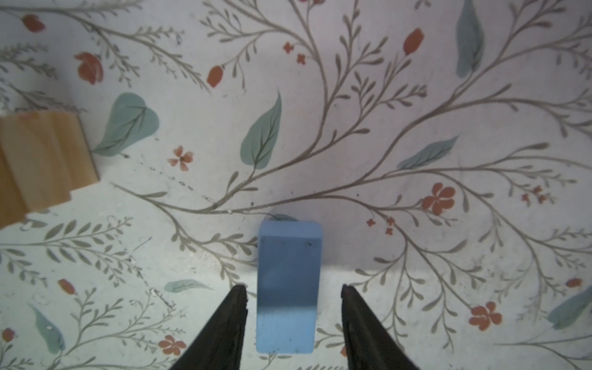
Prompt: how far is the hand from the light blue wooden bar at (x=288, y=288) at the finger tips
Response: 1.4 centimetres.

